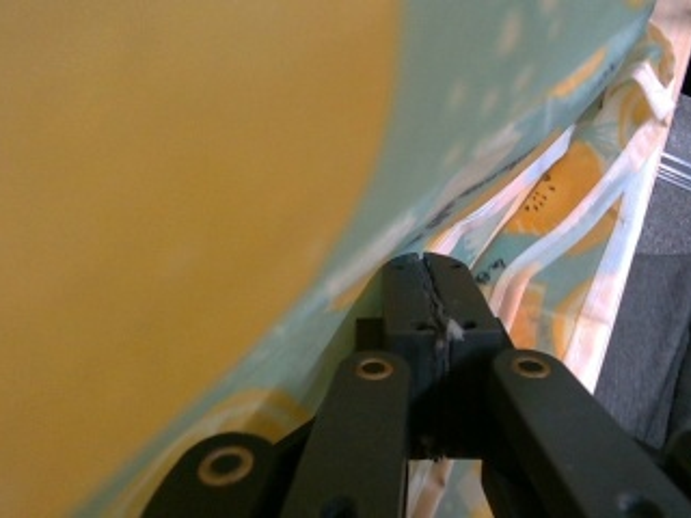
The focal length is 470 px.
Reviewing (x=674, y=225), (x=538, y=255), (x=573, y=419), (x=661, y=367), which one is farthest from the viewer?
(x=674, y=225)

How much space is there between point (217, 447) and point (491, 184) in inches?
4.47

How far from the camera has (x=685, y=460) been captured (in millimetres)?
51

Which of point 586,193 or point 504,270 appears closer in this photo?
point 504,270

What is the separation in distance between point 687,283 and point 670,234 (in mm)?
1004

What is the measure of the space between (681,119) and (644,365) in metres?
1.387

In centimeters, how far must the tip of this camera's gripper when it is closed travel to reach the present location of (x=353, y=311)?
1.9

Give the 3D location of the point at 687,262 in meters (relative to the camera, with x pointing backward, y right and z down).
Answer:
(-0.227, 0.177, 0.002)

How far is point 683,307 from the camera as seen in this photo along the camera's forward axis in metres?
0.205

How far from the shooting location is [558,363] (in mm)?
68

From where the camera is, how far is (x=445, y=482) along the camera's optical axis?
8.1cm

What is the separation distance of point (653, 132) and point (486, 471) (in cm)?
14.3

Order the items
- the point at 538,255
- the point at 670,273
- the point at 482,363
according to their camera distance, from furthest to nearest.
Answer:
the point at 670,273 > the point at 538,255 > the point at 482,363

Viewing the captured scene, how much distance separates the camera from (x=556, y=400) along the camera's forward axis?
0.059m

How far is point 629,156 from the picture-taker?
0.151 metres

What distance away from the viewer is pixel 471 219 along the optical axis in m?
0.135

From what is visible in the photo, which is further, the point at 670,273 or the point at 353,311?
the point at 670,273

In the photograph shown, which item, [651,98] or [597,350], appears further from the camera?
[651,98]

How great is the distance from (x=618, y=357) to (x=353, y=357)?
17.5cm

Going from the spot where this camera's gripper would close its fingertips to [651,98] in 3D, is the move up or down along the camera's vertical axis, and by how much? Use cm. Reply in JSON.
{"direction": "up", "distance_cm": 6.3}

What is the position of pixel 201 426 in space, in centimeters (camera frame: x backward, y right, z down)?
(-9.2, -2.7, 3.2)

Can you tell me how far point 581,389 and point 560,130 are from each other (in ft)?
0.398

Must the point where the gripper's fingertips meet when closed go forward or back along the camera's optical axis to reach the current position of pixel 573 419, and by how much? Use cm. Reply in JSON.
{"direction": "back", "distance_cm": 5.6}

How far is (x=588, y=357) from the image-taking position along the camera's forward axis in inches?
4.36

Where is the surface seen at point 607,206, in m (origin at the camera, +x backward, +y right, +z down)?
(-0.143, 0.084, -0.017)

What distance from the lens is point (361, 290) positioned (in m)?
0.112

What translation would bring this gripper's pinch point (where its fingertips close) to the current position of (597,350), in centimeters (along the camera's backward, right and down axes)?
(0.0, 4.4, 1.6)
